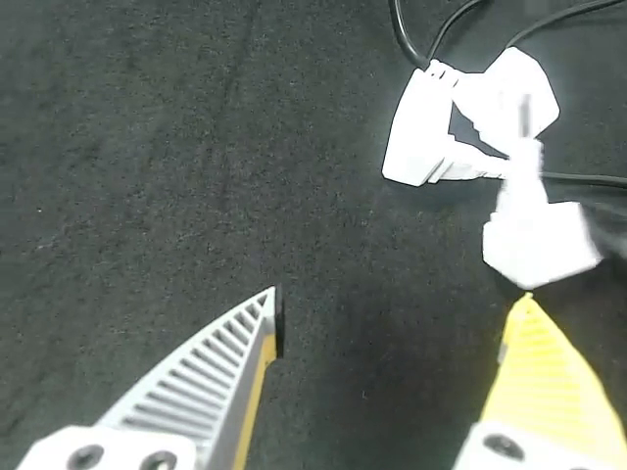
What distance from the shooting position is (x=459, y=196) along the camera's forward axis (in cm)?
21.5

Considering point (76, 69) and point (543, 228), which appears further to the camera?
point (76, 69)

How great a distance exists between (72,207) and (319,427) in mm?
142

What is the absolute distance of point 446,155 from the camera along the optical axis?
196mm

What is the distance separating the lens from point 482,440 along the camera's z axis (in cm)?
6.7

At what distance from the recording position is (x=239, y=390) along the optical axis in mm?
90

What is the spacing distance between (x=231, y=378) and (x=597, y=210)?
0.20 meters

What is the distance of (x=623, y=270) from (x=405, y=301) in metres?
0.11

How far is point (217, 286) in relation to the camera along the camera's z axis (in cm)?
19.1

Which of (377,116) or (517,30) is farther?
(517,30)

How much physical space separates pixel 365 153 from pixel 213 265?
0.302ft

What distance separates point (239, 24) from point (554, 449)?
23.8 centimetres

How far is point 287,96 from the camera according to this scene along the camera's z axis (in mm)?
228

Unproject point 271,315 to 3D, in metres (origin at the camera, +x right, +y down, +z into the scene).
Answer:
(-0.008, 0.021, 0.108)

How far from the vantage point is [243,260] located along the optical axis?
0.20 metres

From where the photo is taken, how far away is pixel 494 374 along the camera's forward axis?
187mm

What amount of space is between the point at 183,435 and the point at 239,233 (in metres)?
0.13

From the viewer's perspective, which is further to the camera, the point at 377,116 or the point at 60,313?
the point at 377,116

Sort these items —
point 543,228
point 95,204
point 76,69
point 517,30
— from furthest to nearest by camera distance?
1. point 517,30
2. point 76,69
3. point 95,204
4. point 543,228

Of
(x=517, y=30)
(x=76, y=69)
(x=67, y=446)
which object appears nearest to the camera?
(x=67, y=446)

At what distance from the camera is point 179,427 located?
80mm

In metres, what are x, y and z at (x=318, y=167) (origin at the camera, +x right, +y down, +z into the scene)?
(0.008, -0.030, 0.215)

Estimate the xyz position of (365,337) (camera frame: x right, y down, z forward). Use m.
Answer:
(0.027, 0.045, 0.188)
